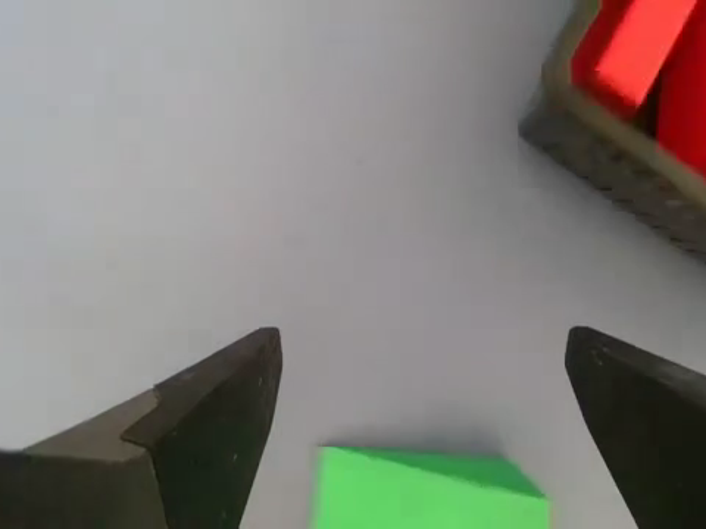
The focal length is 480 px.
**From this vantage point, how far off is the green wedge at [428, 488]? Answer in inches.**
5.2 inches

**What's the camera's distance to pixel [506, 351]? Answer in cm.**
15.1 centimetres

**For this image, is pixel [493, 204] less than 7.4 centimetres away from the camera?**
nope

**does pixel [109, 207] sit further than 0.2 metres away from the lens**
nope

